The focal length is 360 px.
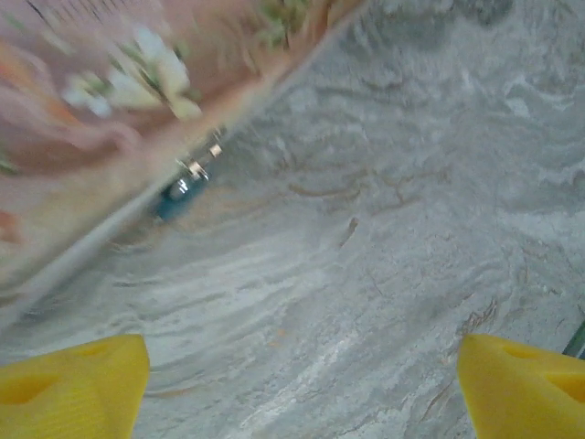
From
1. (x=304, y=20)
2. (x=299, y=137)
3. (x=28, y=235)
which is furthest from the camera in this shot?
(x=299, y=137)

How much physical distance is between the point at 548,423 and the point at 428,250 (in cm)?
20.8

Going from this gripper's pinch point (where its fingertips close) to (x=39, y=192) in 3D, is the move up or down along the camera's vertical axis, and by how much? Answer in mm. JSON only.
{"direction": "up", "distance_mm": 42}

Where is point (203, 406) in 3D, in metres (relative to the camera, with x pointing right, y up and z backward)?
(-0.047, -0.095, -0.181)

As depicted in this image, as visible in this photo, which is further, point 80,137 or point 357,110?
point 357,110

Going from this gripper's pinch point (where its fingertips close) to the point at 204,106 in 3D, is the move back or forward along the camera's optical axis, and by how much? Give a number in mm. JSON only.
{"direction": "forward", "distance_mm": 24}

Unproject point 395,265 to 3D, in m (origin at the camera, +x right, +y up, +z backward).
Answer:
(0.068, -0.031, -0.246)

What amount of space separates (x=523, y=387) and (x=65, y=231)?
11.3 centimetres

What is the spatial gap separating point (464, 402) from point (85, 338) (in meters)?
0.246

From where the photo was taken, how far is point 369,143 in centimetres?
25.4

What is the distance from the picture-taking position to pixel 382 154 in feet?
0.846

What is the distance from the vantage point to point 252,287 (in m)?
0.202

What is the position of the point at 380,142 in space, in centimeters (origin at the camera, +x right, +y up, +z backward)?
(6.1, 5.6, -25.9)

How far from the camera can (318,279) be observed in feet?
0.722

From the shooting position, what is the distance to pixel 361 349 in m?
0.224

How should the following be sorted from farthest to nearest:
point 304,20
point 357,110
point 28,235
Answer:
point 357,110 > point 304,20 > point 28,235

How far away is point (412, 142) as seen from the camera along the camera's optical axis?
0.895 ft

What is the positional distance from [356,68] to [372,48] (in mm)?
26

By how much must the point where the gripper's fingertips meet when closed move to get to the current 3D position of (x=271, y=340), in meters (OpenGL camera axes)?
(-0.015, -0.033, -0.108)

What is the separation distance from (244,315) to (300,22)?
145 mm

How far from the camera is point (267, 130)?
22.2 cm

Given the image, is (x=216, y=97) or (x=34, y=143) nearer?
(x=34, y=143)

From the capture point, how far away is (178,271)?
0.186m

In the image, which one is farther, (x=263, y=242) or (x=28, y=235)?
(x=263, y=242)

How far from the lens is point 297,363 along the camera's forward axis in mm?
205

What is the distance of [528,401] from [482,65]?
0.339 meters

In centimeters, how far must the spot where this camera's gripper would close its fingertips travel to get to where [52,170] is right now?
8.3
